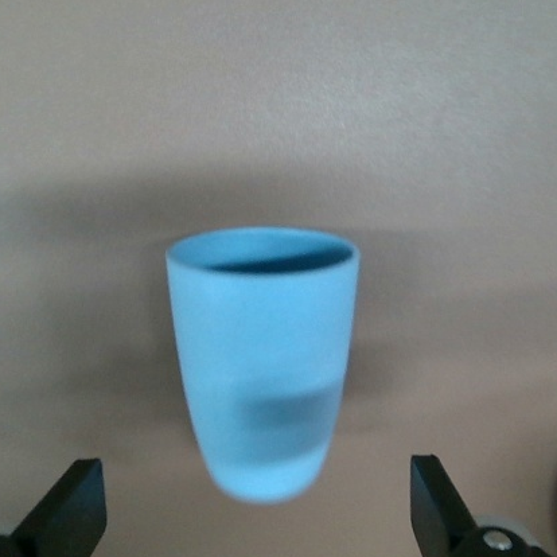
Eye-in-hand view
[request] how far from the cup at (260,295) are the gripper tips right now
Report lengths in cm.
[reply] It's 5.7cm.
